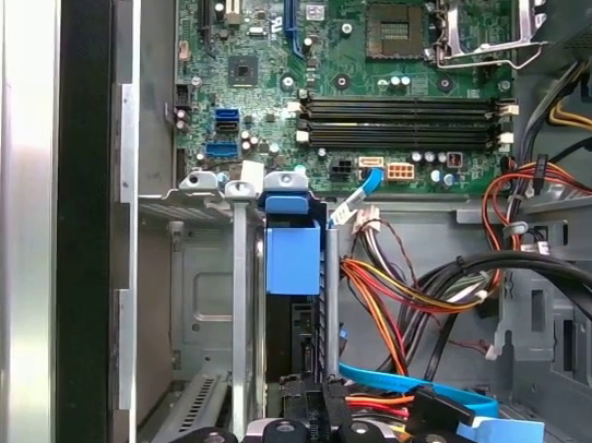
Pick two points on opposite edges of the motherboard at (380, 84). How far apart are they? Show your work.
Actual size ≈ 24.6 cm
Opposite edges: (176, 84), (512, 84)
Size in pixels = 512 − 176 = 336 px
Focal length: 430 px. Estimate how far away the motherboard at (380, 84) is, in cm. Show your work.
Depth = focal length × actual size / size in pixels = 430 × 24.6 / 336 = 31.5 cm
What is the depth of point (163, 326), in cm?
29.6
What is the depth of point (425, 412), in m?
0.127
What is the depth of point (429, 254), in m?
0.324
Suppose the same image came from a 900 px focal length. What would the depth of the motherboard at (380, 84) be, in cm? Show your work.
Depth = focal length × actual size / size in pixels = 900 × 24.6 / 336 = 65.9 cm
